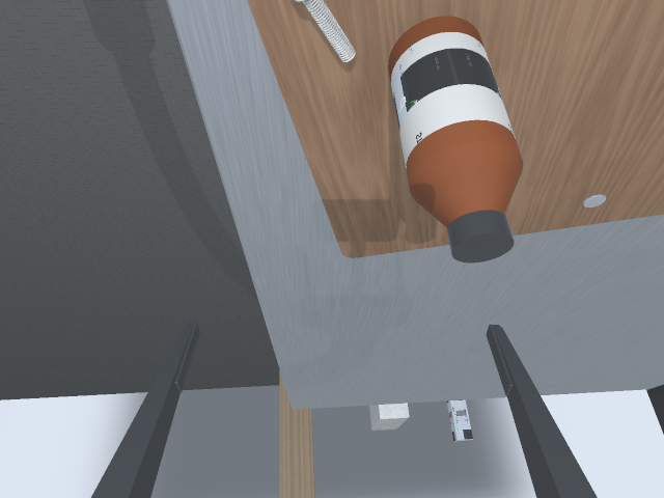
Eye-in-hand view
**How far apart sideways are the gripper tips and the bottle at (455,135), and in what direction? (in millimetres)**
right by 56

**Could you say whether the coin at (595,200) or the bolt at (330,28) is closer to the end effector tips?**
bolt

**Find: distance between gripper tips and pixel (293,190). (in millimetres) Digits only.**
283

